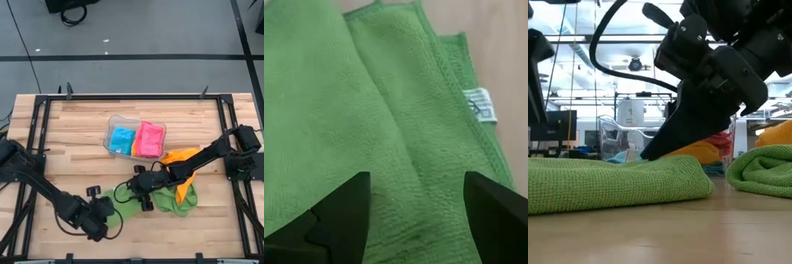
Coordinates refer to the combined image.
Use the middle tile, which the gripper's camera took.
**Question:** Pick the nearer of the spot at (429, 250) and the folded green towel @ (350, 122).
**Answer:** spot at (429, 250)

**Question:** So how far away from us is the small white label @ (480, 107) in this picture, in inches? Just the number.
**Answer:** 6.2

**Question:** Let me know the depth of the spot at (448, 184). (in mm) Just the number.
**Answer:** 134

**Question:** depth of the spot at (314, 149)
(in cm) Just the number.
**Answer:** 14.0

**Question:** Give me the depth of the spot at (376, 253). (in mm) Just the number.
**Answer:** 116

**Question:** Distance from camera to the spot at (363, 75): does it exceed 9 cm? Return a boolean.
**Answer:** True

